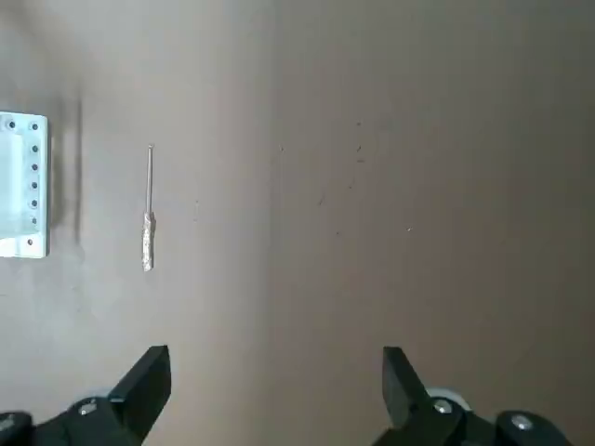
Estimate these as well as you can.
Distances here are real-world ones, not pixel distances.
Question: Compute the norm of the vector from the spot at (258, 203) to the spot at (269, 352). No need to be exact.
Answer: About 24 centimeters.

Question: Compute the depth of the spot at (258, 203) in camera coordinates. No need to be exact.
Answer: About 56 centimeters.

Question: Please determine how far apart the spot at (34, 413) and the spot at (491, 134) are. No need to be exact.
Answer: About 86 centimeters.

Question: Along the viewing direction, how far away is the spot at (404, 176)? No need to be exact.
Answer: About 56 centimeters.

Question: From where this photo was taken, how far away is the spot at (491, 134)? No need to be exact.
Answer: About 55 centimeters.

Question: Work out how far the spot at (292, 281) is from the camera's viewpoint. No need to be exact.
Answer: About 57 centimeters.

Question: Depth of the spot at (251, 111) from the viewer? No need to be exact.
Answer: About 55 centimeters.

Question: Guess how far the spot at (269, 352) is from the lens. No need to be exact.
Answer: About 58 centimeters.

